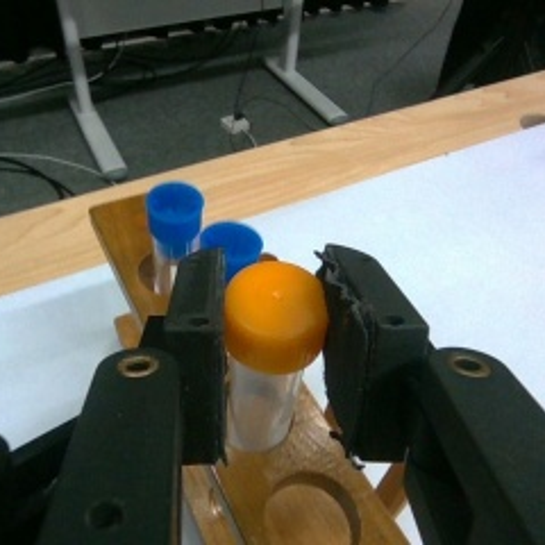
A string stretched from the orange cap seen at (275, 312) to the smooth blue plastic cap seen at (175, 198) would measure 6 cm.
